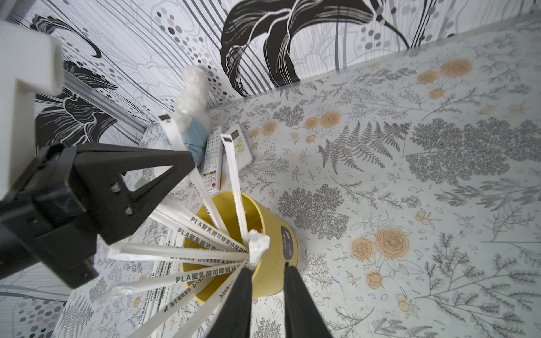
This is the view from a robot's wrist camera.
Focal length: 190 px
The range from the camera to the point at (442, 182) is 26.8 cm.
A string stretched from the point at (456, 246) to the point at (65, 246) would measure 38.0 cm.
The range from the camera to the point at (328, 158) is 36.3 cm.
